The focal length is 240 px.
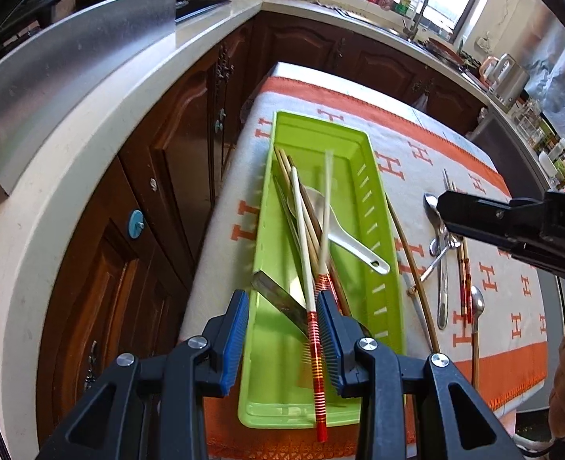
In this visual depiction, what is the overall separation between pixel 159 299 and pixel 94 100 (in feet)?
1.20

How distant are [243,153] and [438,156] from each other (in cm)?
37.5

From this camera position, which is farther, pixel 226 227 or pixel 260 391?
pixel 226 227

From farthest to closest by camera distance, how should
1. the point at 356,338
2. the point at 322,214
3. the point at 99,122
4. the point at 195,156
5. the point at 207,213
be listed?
the point at 207,213
the point at 195,156
the point at 322,214
the point at 99,122
the point at 356,338

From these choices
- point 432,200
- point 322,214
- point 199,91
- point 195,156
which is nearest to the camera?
point 322,214

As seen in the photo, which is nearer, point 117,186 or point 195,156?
point 117,186

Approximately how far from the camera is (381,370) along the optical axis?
6.1 cm

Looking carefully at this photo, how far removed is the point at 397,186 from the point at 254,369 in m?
0.29

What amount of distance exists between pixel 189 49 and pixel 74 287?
1.014ft

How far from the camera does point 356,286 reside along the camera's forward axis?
21.9 cm

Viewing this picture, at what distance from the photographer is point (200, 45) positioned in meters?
0.27

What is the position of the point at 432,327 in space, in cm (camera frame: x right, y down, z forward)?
(15.7, 10.0, 20.3)

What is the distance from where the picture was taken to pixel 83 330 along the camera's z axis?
0.17 metres

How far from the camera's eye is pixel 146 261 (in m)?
0.33

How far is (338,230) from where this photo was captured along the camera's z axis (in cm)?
22.7

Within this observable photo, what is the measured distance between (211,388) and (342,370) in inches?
1.66

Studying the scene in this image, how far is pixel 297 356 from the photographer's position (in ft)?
0.58

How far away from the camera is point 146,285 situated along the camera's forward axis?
1.121 ft

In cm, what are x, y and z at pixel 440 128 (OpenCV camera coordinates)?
(40.5, -26.2, 48.9)

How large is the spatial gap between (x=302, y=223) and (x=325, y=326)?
0.422 ft

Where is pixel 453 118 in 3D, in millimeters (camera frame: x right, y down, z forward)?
(828, -545, 871)

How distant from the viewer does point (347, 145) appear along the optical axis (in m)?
0.29
